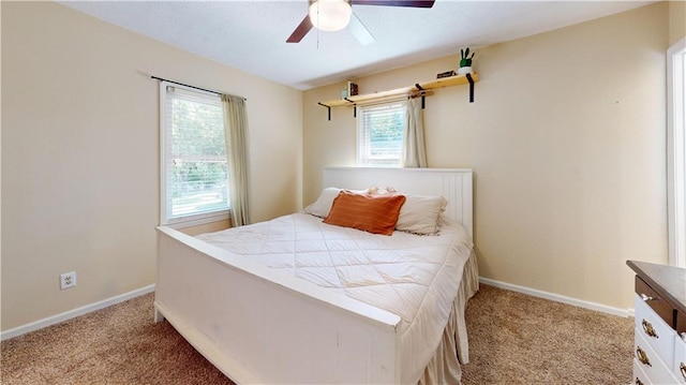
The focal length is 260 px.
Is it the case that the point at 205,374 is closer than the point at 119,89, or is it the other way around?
the point at 205,374

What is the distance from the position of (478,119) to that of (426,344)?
223 centimetres

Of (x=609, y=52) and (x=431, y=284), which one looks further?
(x=609, y=52)

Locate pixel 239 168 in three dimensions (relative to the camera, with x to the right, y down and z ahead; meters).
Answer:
(-1.22, -0.28, 3.05)

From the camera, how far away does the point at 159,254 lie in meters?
1.86

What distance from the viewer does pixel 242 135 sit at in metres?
3.08

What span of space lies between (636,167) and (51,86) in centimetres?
438

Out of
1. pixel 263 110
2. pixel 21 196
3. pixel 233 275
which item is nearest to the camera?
pixel 233 275

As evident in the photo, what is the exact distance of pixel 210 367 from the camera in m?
1.51

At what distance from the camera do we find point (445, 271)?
155 centimetres

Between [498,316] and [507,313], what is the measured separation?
109 mm

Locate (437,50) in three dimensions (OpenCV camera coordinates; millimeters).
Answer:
(955, -1424, 2609)

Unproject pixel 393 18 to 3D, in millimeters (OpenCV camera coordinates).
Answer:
(405, -1380, 2061)

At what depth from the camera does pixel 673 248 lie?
71.5 inches

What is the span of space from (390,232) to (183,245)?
1.47 metres

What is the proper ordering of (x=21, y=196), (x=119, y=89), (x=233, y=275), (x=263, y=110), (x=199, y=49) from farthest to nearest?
(x=263, y=110) → (x=199, y=49) → (x=119, y=89) → (x=21, y=196) → (x=233, y=275)

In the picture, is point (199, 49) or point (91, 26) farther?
point (199, 49)

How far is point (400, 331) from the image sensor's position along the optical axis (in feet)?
2.58

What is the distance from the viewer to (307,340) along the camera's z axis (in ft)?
3.22

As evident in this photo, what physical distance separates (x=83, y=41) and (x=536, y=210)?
4019 millimetres

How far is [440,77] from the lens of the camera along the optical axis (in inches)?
101

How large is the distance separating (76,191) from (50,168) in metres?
0.21

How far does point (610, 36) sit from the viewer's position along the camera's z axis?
2023 millimetres
